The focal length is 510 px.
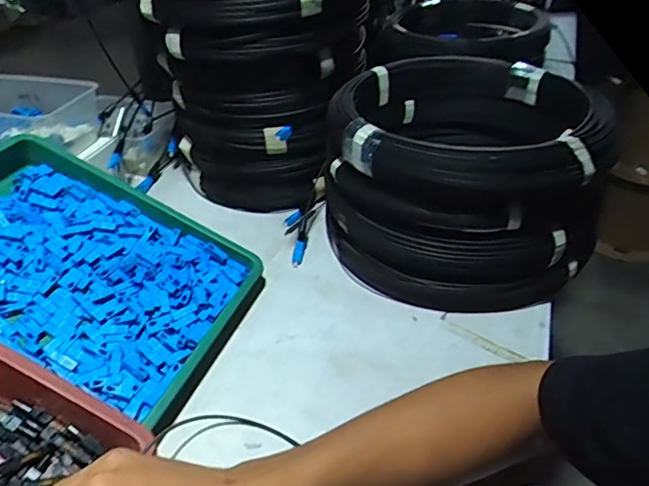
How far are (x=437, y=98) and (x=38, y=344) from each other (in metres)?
0.549

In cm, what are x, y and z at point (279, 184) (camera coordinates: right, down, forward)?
(-6.0, -7.7, 67.6)

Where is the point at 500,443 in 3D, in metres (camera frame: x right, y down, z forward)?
(0.116, 0.133, 0.339)

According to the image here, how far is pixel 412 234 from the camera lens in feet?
1.653

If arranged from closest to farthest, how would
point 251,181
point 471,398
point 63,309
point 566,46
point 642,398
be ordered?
1. point 642,398
2. point 471,398
3. point 63,309
4. point 251,181
5. point 566,46

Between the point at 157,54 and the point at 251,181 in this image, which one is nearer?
the point at 157,54

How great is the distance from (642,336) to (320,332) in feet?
4.232

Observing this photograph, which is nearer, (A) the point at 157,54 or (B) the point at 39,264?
(B) the point at 39,264

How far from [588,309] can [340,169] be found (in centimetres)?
120.5

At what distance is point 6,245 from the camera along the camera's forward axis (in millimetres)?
508

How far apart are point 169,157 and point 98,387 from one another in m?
0.423

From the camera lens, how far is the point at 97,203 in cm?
57.5

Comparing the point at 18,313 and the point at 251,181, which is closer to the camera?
the point at 18,313

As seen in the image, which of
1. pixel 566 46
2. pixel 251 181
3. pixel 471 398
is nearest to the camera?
pixel 471 398

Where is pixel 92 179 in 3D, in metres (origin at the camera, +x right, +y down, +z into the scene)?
(-0.262, -0.072, 0.582)

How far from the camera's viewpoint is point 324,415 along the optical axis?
1.475 ft

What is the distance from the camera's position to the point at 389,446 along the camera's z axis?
319 millimetres

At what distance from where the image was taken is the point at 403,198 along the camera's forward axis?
1.602ft

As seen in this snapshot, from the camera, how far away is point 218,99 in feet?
1.991

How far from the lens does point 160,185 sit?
30.69 inches

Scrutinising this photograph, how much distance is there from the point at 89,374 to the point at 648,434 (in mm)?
415

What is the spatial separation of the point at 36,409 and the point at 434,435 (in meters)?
0.311

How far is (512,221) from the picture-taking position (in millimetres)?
475
